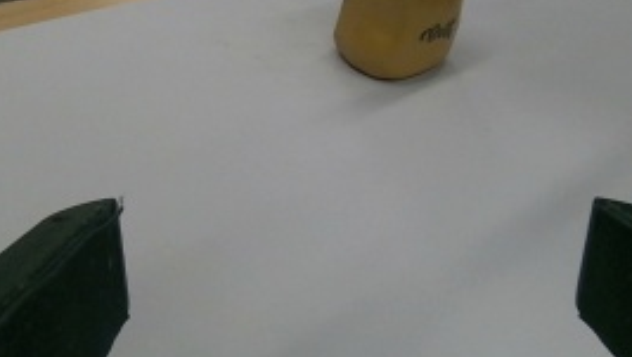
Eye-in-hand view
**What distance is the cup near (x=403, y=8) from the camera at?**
about 315 millimeters

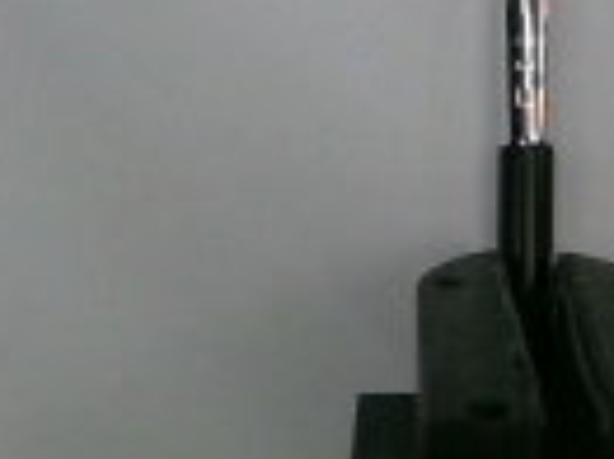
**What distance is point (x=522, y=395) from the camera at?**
about 73 millimeters

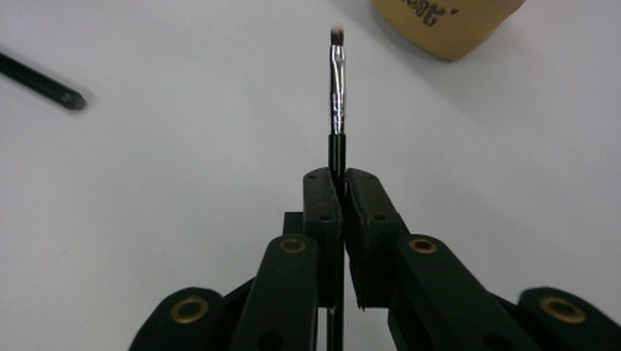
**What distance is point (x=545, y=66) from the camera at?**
about 190 millimeters

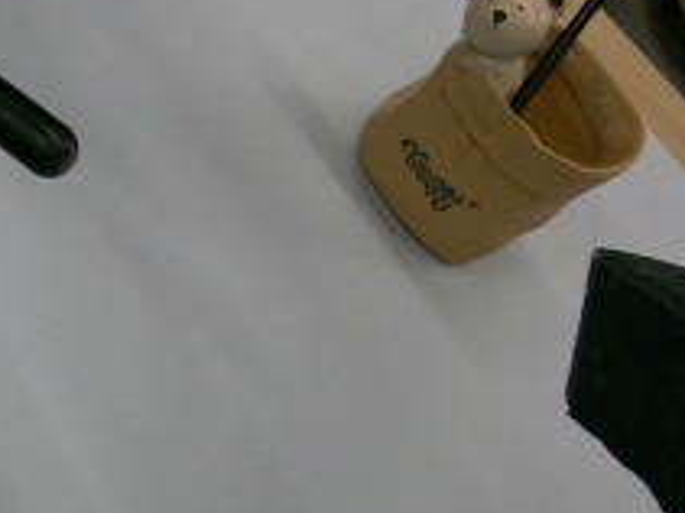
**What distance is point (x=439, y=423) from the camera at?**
about 278 millimeters

